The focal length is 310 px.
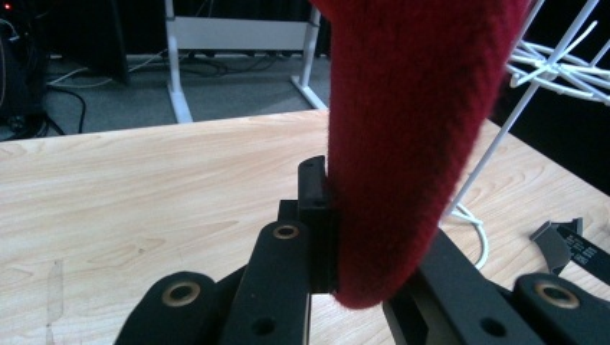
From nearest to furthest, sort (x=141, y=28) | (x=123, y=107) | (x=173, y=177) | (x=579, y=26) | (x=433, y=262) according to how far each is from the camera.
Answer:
(x=433, y=262), (x=579, y=26), (x=173, y=177), (x=123, y=107), (x=141, y=28)

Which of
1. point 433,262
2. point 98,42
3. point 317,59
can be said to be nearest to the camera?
point 433,262

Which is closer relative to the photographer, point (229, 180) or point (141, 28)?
point (229, 180)

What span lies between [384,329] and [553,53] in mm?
254

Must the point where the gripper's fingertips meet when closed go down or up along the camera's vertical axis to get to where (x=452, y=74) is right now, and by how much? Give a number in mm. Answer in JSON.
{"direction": "up", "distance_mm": 23}

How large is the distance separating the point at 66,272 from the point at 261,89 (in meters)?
1.71

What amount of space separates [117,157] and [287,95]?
156.5cm

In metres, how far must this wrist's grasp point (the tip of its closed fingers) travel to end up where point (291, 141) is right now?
0.35

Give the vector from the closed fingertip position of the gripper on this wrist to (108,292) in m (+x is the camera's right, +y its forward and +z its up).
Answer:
(-0.167, 0.135, -0.089)

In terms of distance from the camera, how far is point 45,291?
0.24m

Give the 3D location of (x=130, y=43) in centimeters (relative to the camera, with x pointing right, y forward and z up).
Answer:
(-101.6, 179.9, 75.0)

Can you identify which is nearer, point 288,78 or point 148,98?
point 148,98

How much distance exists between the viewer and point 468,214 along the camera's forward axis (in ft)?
1.29

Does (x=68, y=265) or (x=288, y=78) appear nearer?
(x=68, y=265)

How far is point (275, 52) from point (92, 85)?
114.7 cm

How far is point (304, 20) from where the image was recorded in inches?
74.19

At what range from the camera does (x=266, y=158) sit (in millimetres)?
415

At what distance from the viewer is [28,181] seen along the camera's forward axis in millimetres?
316

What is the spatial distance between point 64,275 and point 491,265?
411mm

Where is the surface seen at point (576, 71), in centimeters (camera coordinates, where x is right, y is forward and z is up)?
(19.9, 22.8, 7.5)

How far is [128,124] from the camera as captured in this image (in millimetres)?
1395

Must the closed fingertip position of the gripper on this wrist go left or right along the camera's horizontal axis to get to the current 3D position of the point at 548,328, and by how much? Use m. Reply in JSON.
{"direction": "right", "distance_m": 0.031}

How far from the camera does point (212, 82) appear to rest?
1.82 metres

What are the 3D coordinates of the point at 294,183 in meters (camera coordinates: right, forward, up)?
(-0.014, 0.387, -0.013)

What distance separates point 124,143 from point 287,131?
8.55 inches

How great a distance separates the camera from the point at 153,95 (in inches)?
63.57

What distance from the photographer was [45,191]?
0.31 meters
